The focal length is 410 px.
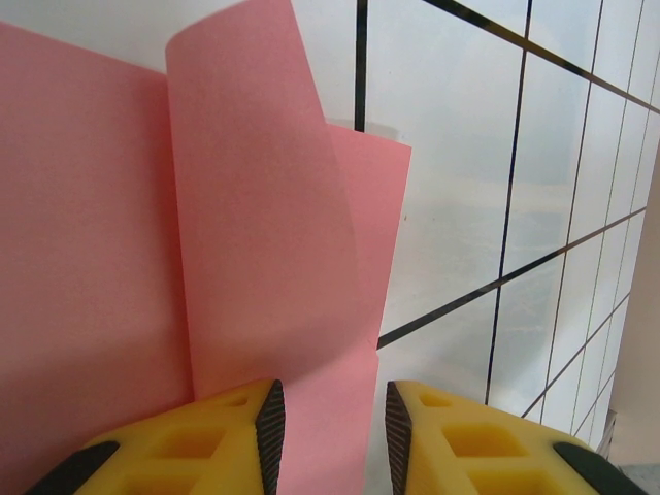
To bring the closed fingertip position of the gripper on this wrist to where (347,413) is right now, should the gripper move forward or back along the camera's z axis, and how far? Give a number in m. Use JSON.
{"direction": "forward", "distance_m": 0.021}

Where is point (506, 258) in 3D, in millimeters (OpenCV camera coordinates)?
(82, 4, 186)

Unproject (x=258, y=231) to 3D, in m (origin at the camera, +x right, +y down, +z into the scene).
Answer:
(-0.014, -0.004, 0.081)

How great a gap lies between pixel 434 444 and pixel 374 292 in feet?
0.186

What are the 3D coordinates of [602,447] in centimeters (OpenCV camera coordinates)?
(37.1, 26.6, 54.6)

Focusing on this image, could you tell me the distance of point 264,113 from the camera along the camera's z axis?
77mm

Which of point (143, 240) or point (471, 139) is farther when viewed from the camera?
point (471, 139)

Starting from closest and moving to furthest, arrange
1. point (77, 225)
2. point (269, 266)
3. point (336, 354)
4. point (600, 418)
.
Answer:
1. point (77, 225)
2. point (269, 266)
3. point (336, 354)
4. point (600, 418)

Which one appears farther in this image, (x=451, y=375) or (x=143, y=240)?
(x=451, y=375)

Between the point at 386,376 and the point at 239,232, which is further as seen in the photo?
the point at 386,376

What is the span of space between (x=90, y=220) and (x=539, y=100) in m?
0.190

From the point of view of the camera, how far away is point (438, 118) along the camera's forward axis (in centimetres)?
12.7

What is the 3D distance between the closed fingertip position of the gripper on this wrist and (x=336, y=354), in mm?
14

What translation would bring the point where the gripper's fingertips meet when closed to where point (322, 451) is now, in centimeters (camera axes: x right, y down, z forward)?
(-0.3, 2.0, 1.6)

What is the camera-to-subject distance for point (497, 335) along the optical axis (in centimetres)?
19.5

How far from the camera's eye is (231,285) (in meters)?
0.079

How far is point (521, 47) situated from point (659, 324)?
0.542 m

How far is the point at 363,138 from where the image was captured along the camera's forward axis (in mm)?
101

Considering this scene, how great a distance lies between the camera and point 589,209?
0.278 meters

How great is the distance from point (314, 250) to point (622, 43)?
29.5 cm

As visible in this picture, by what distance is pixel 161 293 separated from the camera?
74 millimetres

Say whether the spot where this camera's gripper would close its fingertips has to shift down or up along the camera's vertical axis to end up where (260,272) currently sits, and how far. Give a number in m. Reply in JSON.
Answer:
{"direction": "up", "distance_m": 0.030}

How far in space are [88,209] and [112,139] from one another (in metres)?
0.012

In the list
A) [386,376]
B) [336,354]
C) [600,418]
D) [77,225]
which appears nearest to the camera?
[77,225]

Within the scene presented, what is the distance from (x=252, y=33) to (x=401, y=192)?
0.059m

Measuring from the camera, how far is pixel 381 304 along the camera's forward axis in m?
0.120

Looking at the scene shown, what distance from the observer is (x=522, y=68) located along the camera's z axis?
0.538ft
